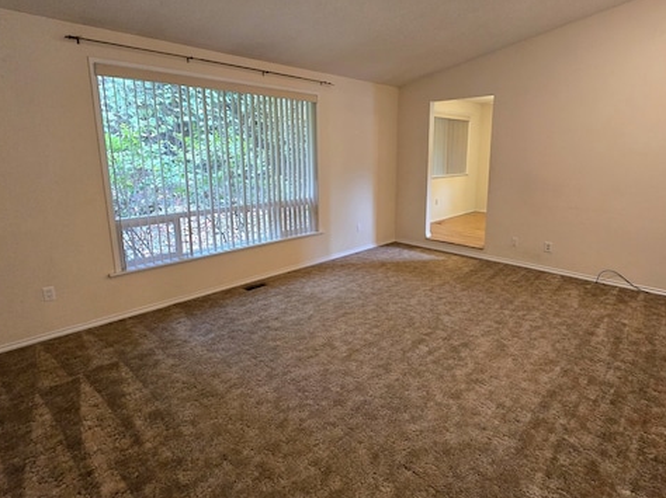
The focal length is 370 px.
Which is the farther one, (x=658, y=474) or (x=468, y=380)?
(x=468, y=380)

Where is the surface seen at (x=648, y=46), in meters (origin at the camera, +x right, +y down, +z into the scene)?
(2.82, -1.81, 3.10)

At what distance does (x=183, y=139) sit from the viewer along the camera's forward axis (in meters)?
3.15

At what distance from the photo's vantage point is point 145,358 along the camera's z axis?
2.56 meters

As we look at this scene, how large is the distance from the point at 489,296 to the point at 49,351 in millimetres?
3472

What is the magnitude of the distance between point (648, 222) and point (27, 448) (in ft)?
15.7

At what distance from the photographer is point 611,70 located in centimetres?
332

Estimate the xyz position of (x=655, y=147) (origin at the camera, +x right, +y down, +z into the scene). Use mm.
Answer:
(2937, -930, 3237)

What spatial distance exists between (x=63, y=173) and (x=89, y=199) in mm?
243

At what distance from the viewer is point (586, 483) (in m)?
1.58

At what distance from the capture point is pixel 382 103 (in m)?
4.94

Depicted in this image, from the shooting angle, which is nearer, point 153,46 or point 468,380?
point 468,380

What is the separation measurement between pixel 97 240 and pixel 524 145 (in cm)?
424

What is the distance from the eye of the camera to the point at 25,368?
8.08ft

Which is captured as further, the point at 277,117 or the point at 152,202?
the point at 277,117

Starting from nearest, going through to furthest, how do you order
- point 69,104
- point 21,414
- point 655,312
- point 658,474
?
point 658,474 → point 21,414 → point 69,104 → point 655,312

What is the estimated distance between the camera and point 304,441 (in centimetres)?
184

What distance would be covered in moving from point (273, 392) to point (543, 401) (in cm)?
148

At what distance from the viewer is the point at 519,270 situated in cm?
421

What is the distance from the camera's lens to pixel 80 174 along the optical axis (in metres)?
2.75

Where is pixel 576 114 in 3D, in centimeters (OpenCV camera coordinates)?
(248, -138, 361)

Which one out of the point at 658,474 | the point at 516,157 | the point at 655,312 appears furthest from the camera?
the point at 516,157

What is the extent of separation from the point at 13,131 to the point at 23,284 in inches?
40.6
